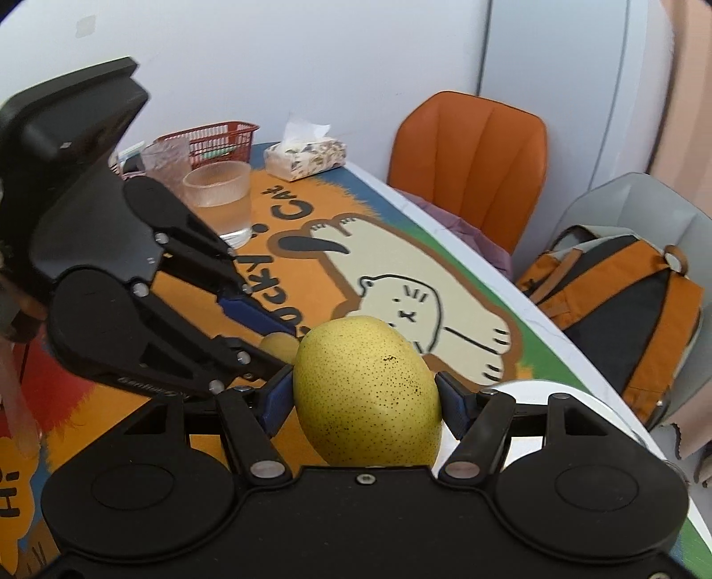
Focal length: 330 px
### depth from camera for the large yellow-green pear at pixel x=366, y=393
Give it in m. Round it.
0.11 m

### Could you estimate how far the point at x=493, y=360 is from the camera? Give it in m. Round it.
0.31 m

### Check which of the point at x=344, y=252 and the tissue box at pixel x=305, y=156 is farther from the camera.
The tissue box at pixel x=305, y=156

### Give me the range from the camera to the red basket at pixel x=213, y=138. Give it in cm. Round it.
55 cm

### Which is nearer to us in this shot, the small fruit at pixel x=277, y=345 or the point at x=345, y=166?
The small fruit at pixel x=277, y=345

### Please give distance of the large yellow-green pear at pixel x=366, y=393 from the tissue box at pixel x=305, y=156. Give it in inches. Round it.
22 in

